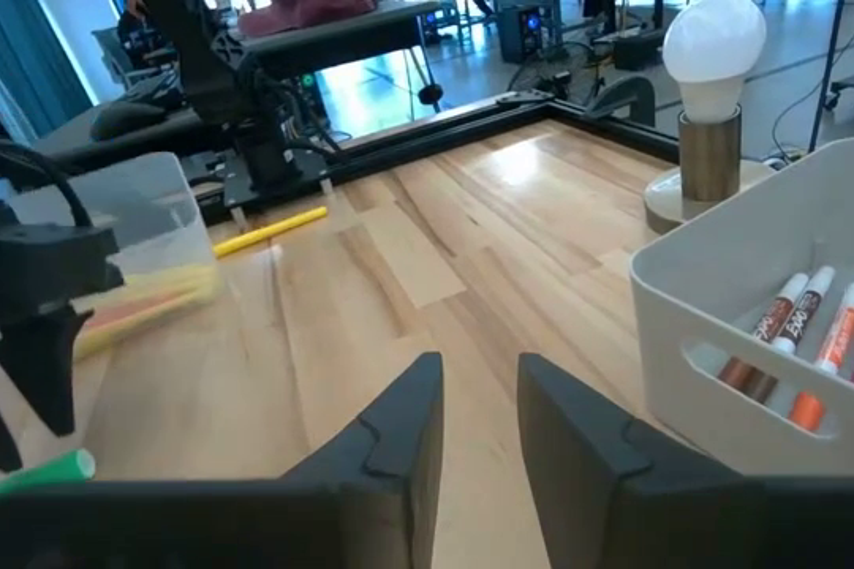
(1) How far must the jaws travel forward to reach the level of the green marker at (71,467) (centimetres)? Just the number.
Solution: 13.2
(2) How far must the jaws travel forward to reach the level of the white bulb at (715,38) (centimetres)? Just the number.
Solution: 25.2
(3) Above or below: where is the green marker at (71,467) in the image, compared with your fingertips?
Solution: below
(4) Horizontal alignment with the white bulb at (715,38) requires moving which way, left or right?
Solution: right
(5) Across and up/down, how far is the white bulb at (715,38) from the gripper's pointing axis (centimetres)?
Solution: right 16.1, up 8.9
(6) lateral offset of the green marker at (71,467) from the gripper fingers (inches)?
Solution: left 8.3
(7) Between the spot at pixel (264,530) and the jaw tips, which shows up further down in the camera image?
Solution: the spot at pixel (264,530)
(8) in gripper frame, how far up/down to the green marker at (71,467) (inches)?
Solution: down 5.3
